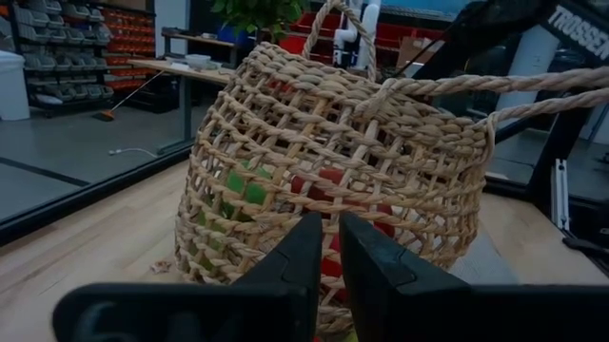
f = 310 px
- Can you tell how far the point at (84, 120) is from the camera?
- 133.8 in
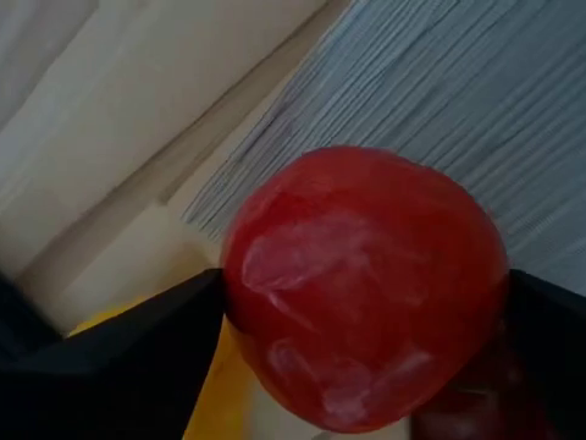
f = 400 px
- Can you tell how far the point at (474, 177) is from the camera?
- 5.6 in
